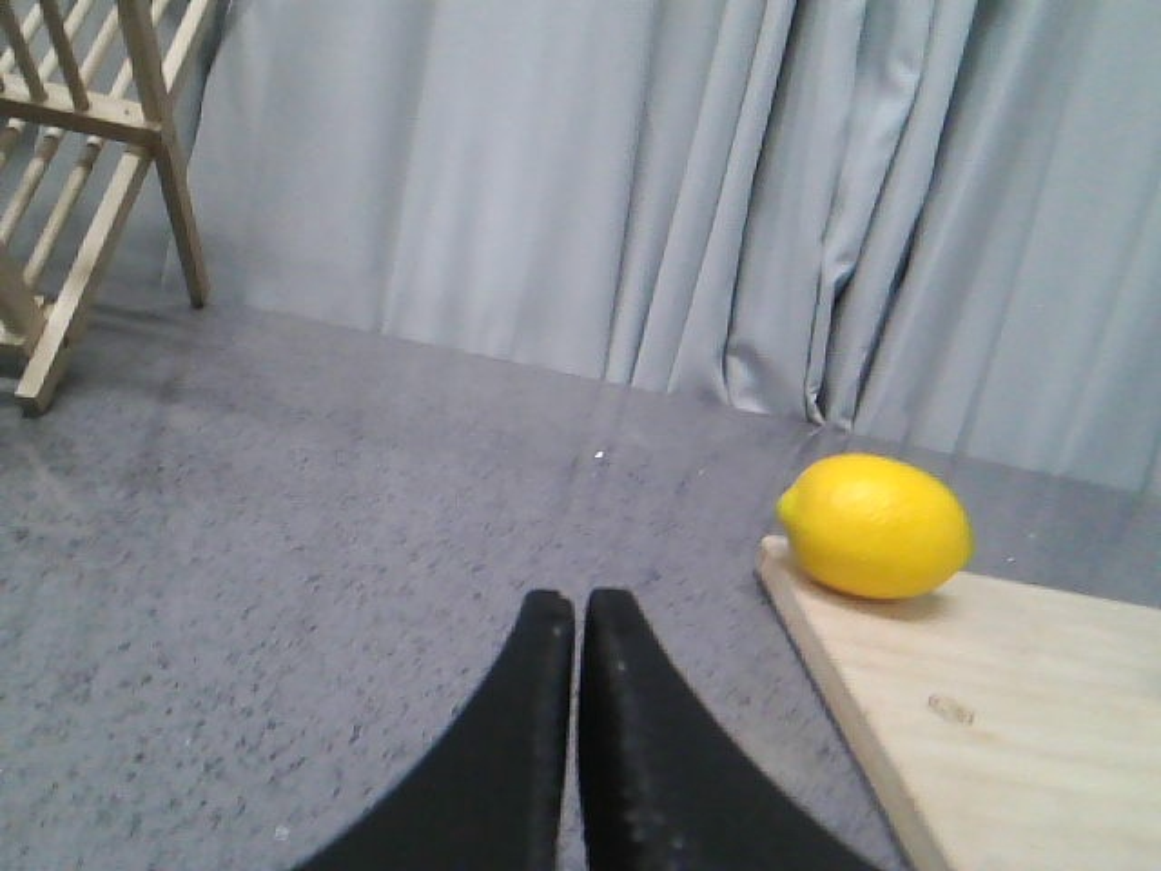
the lemon width across (inches) ... 3.3
farther target (the lemon, the wooden rack) ... wooden rack
the lemon at (878, 525) to the wooden rack at (82, 164) straight line (inches) ... 19.5
